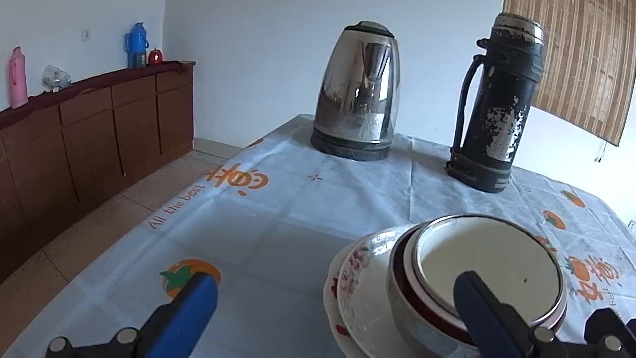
From the camera's point of view, which is nearer: the object at 417,322 or the object at 488,266?
The object at 417,322, by the look of it.
For this image, determine the depth of the worn black thermos at 500,105.
It's roughly 41.7cm from the lens.
How wide must the gripper open to fit around the steel electric kettle at 359,91?
Something like 14.5cm.
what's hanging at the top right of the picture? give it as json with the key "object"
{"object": "brown slatted blind"}
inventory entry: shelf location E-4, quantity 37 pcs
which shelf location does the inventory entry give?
the shelf location is E-4.
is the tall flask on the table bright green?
no, it's black with worn patches
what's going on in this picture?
a robot gripper's view of a table with a fruit-print tablecloth, holding a shiny metal kettle, a worn black flask and a stack of bowls and plates, with brown cabinets along the wall behind.
